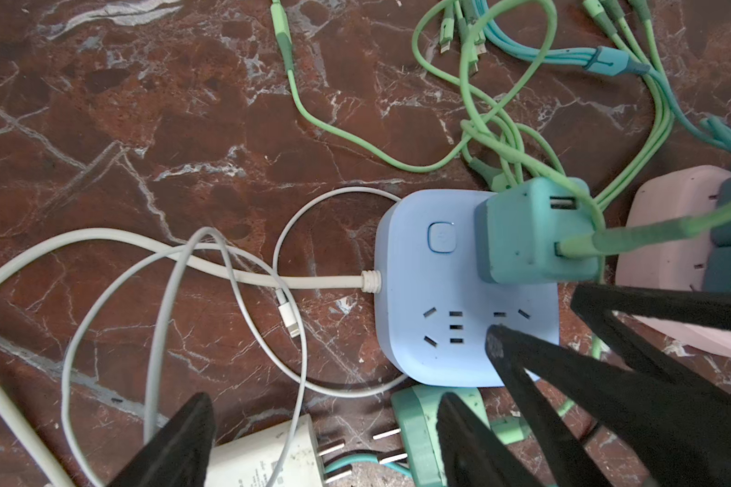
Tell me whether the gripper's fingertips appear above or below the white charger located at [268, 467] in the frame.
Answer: above
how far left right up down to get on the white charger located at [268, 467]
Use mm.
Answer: 27 mm left, 79 mm down
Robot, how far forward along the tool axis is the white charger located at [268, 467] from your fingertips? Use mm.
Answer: 29 mm
